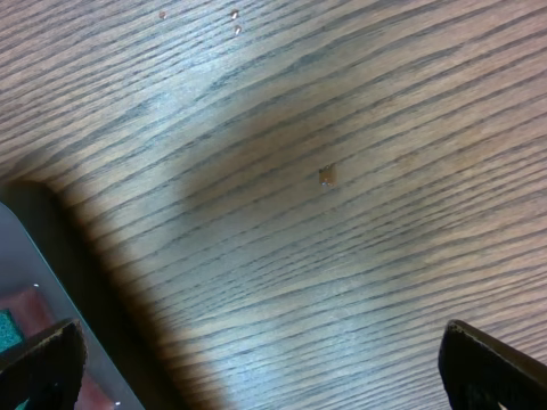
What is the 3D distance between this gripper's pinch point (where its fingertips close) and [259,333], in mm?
127

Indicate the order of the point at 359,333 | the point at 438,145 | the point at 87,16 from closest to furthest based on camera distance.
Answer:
1. the point at 87,16
2. the point at 438,145
3. the point at 359,333

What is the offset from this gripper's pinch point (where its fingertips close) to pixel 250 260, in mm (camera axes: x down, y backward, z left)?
(-4, -107, 9)

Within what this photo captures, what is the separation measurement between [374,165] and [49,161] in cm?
16.4

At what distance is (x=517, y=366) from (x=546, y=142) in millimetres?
165

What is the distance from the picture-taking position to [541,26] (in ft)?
0.572

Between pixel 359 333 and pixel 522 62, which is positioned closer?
pixel 522 62

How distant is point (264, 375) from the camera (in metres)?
0.224

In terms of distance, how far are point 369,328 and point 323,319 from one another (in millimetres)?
29

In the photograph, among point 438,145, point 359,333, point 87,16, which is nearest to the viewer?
point 87,16

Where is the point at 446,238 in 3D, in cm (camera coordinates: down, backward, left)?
(1.8, -20.4, -9.4)

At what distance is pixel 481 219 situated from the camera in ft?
0.661

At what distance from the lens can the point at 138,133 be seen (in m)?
0.179

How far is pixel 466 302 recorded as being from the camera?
216mm

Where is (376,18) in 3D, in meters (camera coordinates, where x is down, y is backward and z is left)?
(-0.085, -0.170, -0.047)

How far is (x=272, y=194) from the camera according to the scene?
191 mm

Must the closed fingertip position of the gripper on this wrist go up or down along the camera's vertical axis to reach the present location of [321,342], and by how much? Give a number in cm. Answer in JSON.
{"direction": "down", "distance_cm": 4.7}

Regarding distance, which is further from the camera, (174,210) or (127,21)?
(174,210)

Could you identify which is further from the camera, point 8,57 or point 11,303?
point 11,303

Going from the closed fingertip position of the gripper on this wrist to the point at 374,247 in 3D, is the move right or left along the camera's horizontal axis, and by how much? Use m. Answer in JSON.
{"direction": "right", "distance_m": 0.058}

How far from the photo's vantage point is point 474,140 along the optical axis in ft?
0.620

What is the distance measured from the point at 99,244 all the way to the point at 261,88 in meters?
0.117

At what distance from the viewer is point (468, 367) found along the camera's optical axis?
84 millimetres

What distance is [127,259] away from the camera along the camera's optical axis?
198 mm

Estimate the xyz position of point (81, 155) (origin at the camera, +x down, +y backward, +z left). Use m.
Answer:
(-0.025, -0.180, 0.096)

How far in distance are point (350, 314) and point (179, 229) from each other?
0.356ft

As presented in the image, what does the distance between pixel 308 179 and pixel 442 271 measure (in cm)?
9.4
